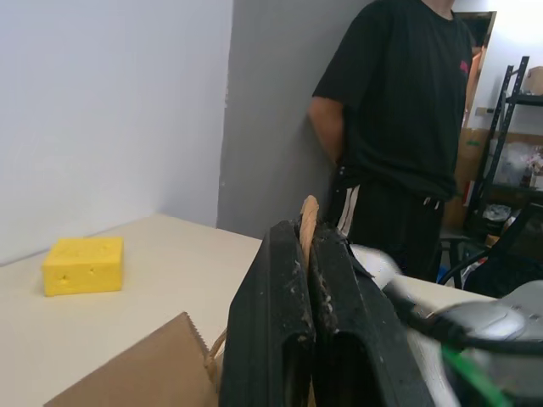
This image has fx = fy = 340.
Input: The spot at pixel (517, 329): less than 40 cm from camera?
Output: Yes
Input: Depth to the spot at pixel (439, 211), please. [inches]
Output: I'd estimate 37.2 in.
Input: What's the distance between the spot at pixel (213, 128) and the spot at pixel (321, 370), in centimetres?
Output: I'd say 102.8 cm.
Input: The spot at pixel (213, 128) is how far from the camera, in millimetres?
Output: Approximately 1033 mm.
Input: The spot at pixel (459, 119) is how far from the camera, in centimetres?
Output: Maybe 92.4 cm.
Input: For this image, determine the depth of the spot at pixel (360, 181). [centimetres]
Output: Looks like 91.0 cm.
